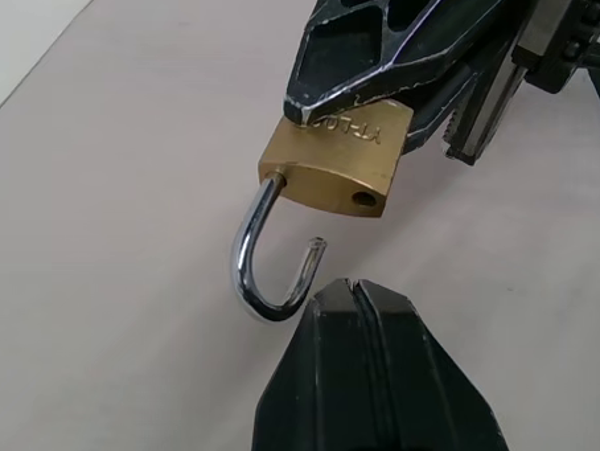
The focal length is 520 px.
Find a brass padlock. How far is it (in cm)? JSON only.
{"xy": [331, 168], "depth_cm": 9.3}
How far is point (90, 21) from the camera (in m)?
0.323
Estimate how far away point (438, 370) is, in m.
0.068
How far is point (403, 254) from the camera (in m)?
0.242
